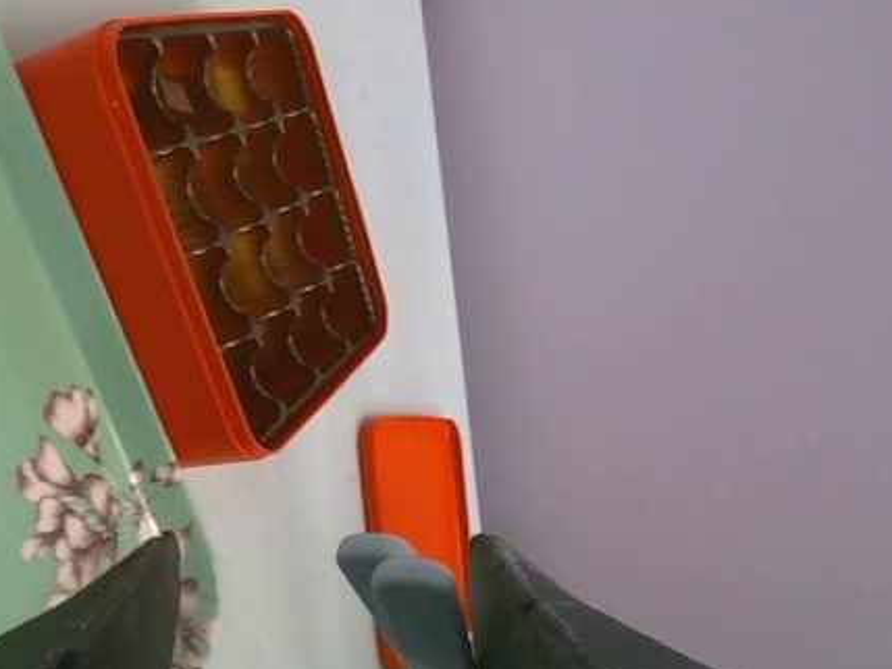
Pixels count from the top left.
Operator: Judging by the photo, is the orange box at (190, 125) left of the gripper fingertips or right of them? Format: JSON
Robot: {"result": "left"}
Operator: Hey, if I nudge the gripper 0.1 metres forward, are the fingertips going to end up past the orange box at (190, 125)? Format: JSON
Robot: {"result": false}
